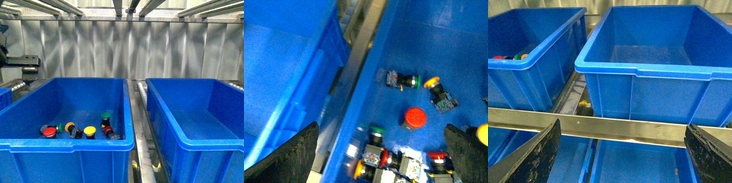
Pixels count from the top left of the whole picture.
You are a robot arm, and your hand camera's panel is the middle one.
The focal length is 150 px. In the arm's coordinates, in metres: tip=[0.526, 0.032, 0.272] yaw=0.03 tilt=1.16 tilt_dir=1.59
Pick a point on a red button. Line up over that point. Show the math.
Red button: pixel (414, 117)
Going straight down, the gripper lands at: (365, 176)
Gap right in the image: about 0.079 m
Gap up in the image: about 0.081 m
Image right, in the arm's axes = (cos(yaw), sin(yaw)) = (cos(0.03), sin(0.03)) = (1.000, 0.030)
Image up, in the arm's axes = (-sin(yaw), cos(yaw)) = (-0.030, 1.000)
Move = gap right * image right + gap up * image up = 0.079 * (1.000, 0.030) + 0.081 * (-0.030, 1.000) = (0.077, 0.083) m
Goal = tip + move = (0.526, 0.032) + (0.077, 0.083) = (0.603, 0.115) m
Length of the move = sqrt(0.077^2 + 0.083^2) = 0.113 m
Lined up before the move (within 0.02 m)? 0.113 >= 0.02, so no
